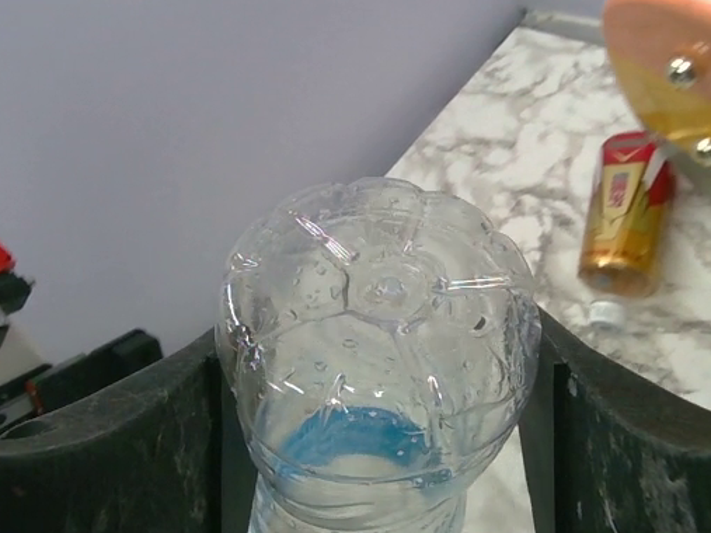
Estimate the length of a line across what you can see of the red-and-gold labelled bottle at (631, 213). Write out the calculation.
Physical span ≈ 6.6 cm
Opposite edges: (589, 206), (666, 220)
Span in the image = √((666 - 589)² + (220 - 206)²) = 78 px
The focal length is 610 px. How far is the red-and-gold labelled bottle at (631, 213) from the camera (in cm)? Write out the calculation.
Distance from the camera = focal length × physical span / span in the image = 610 × 6.6 / 78 = 51.6 cm
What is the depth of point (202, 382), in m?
0.096
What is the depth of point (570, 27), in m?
0.803
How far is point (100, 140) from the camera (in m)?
0.701
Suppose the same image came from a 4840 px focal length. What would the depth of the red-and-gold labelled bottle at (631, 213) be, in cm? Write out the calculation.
Distance from the camera = focal length × physical span / span in the image = 4840 × 6.6 / 78 = 409.5 cm
